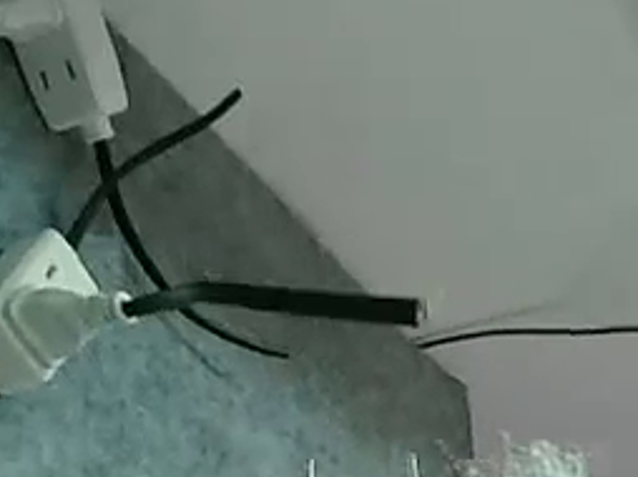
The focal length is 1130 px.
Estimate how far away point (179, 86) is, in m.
0.500
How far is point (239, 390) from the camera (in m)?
0.513
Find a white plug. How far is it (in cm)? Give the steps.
Position in the image: (54, 21)
Edge pixels: (25, 83), (102, 19)
Apparent size = √((102 − 25)² + (83 − 19)²) = 100 px
Actual size ≈ 3.6 cm
Distance from the camera = focal length × actual size ÷ apparent size = 1130 × 3.6 ÷ 100 = 40.7 cm
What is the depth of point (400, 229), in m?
0.597
